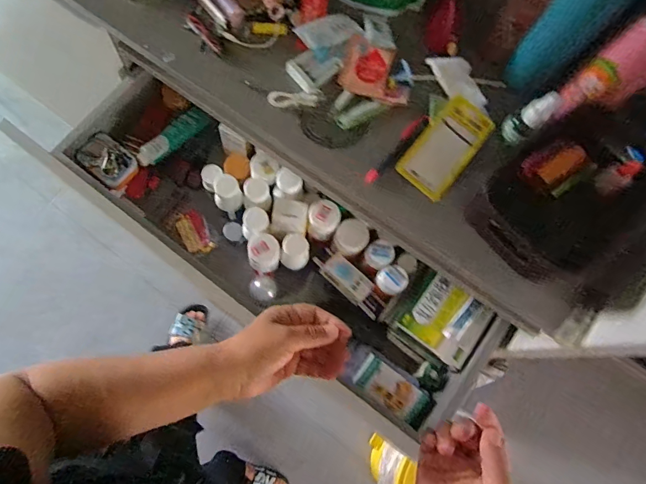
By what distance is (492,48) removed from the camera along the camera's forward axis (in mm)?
570

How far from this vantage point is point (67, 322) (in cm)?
140.8

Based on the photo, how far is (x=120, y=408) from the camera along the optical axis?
33.6 cm

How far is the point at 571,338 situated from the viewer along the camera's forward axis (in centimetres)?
50.2

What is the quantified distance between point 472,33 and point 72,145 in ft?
2.120

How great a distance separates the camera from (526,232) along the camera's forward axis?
52.0cm

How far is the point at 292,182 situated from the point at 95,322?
1224mm

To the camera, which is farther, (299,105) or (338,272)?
(338,272)

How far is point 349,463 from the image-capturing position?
4.038 feet

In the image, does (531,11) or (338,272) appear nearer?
(531,11)

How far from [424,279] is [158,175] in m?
0.499

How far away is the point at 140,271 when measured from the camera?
1498mm

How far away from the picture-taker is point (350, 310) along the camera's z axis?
67.7cm

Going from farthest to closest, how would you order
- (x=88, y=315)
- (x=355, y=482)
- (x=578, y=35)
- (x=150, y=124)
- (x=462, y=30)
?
(x=88, y=315)
(x=355, y=482)
(x=150, y=124)
(x=462, y=30)
(x=578, y=35)

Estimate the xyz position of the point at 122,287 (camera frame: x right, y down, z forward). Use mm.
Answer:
(-797, 182, 1473)

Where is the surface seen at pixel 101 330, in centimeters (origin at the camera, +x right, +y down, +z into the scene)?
(-86.8, 34.6, 143.8)

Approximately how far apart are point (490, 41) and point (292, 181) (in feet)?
1.062

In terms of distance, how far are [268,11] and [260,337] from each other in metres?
0.459

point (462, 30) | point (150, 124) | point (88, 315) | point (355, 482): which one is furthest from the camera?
point (88, 315)

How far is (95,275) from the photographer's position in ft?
4.753

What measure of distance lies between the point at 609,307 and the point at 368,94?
0.378m

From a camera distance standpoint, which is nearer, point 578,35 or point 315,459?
point 578,35

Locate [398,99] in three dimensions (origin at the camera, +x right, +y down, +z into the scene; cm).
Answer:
(9.6, -19.1, 55.6)
